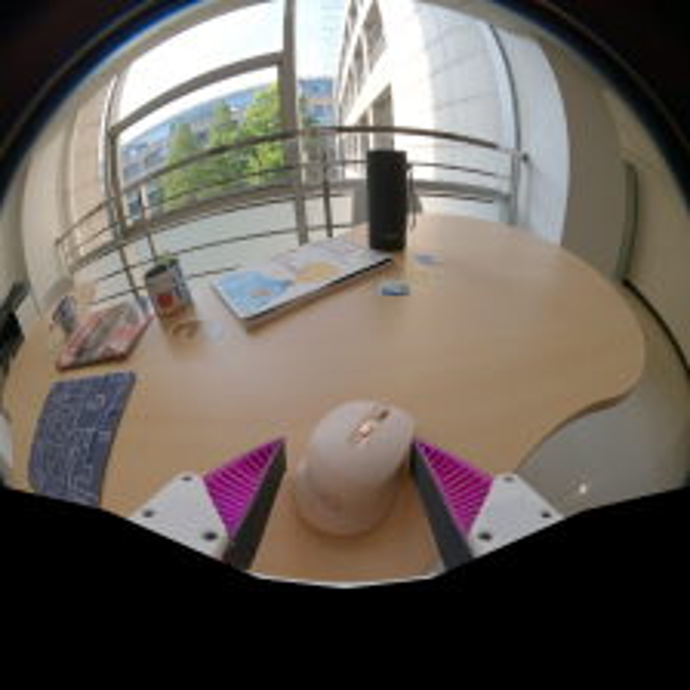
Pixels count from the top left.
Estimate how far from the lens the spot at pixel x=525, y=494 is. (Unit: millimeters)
Approx. 77 millimeters.
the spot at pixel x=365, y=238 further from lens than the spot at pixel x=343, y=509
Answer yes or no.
Yes.
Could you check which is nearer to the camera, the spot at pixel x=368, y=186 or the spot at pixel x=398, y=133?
The spot at pixel x=368, y=186.
